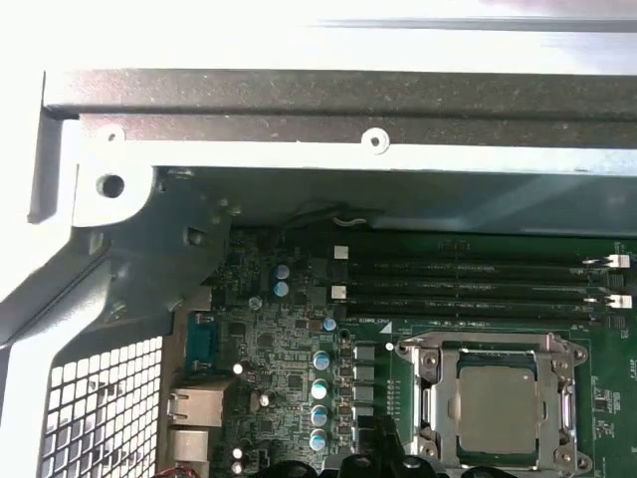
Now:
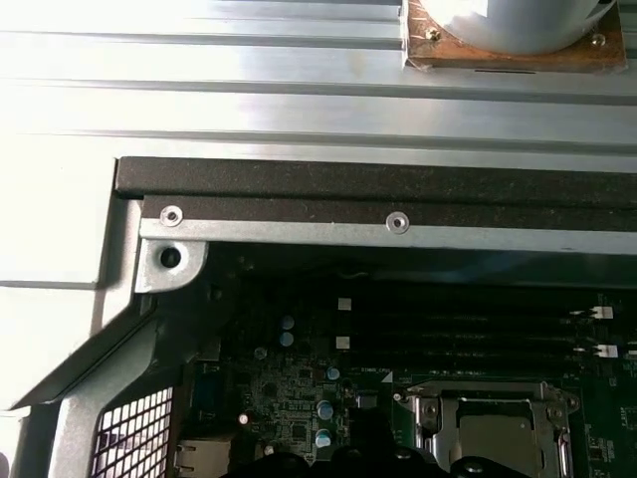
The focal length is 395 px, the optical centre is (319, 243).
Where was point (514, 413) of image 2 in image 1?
[517, 365]
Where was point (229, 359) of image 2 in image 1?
[223, 310]
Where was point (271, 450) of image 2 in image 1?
[266, 400]
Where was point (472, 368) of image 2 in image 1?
[475, 320]
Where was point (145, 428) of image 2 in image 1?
[131, 377]
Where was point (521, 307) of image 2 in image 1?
[530, 256]
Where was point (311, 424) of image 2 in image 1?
[307, 374]
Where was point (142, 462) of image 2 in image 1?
[130, 410]
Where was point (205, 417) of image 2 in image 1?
[200, 367]
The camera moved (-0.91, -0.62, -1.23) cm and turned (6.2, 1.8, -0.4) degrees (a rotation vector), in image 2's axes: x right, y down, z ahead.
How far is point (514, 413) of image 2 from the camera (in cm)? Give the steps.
In image 1: (517, 365)
Lens distortion: small
With the camera's turn undone = (517, 365) rotated by (-6.2, -1.8, 0.4) degrees = (508, 413)
Disparity in x = 508 - 514 = -6 px, too small to triangulate
Depth ≈ 21.3 cm
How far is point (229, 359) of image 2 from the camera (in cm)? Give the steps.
In image 1: (223, 310)
Lens distortion: small
With the camera's turn undone = (223, 310) rotated by (-6.2, -1.8, 0.4) degrees = (207, 355)
Disparity in x = 207 - 229 = -22 px
Pixels from centre = 207 - 319 = -112 px
Depth = (focal length × move right - pixels from centre × move ahead) / disparity = (395 × (-0.91) - (-112) × (-1.23)) / (-22) = (-359.45 - 137.76) / (-22) = -497.21 / (-22) = 22.6 cm
